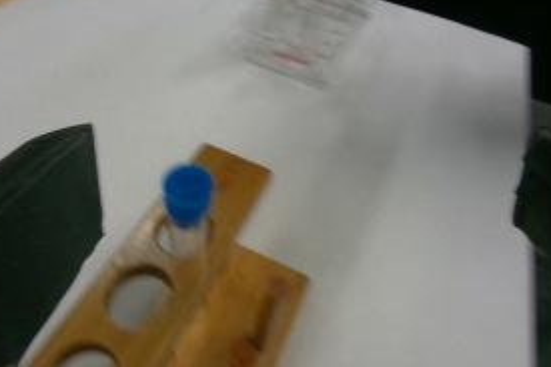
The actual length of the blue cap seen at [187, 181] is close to 20 mm.
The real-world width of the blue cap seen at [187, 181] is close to 14 mm.
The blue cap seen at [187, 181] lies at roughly 139 mm from the camera.
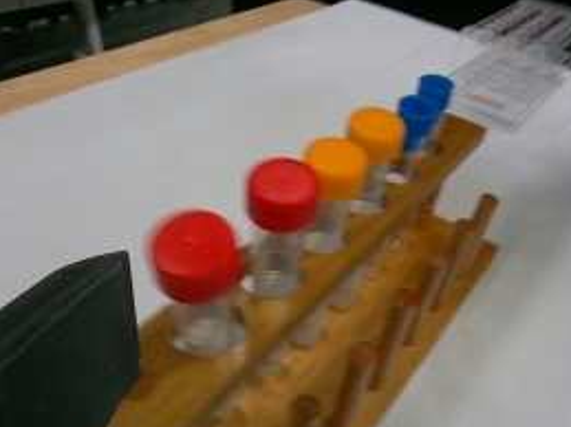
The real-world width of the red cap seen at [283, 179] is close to 19 mm.
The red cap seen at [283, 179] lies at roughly 132 mm from the camera.
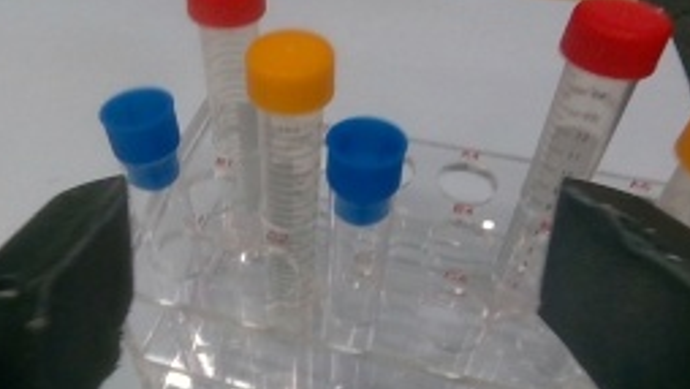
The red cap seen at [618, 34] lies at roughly 128 mm from the camera.
